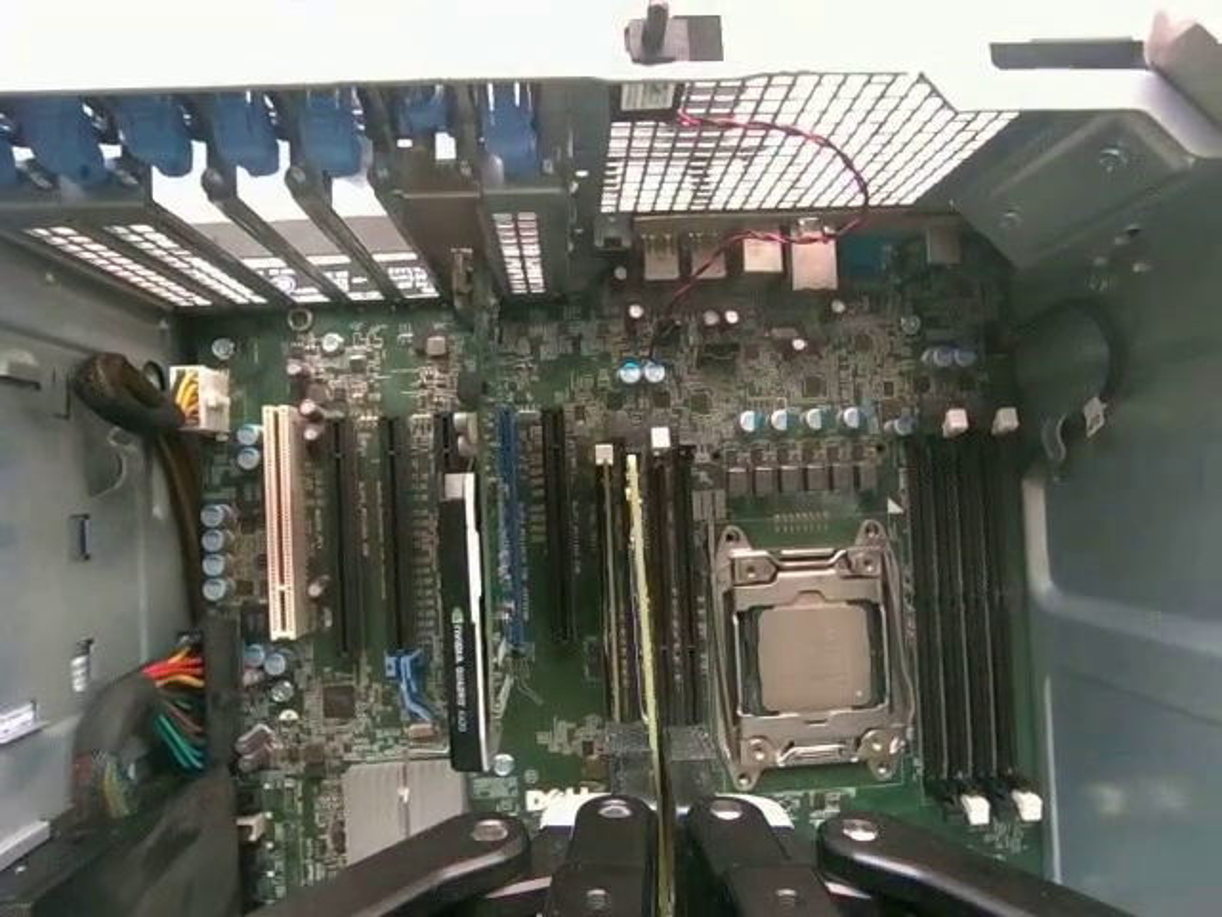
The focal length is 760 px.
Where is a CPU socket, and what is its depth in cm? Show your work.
Pixel: (816, 686)
Opposite edges: (804, 549), (819, 763)
Span in the image = √((819 − 804)² + (763 − 549)²) = 215 px
Physical span ≈ 8.3 cm
Depth = focal length × physical span / span in the image = 760 × 8.3 / 215 = 29.3 cm
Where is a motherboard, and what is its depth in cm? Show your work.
Pixel: (531, 545)
Opposite edges: (209, 597), (1010, 549)
Span in the image = √((1010 − 209)² + (597 − 549)²) = 802 px
Physical span ≈ 31.0 cm
Depth = focal length × physical span / span in the image = 760 × 31.0 / 802 = 29.4 cm
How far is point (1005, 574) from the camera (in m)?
0.301
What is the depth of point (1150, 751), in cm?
24.5
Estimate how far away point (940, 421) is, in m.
0.294
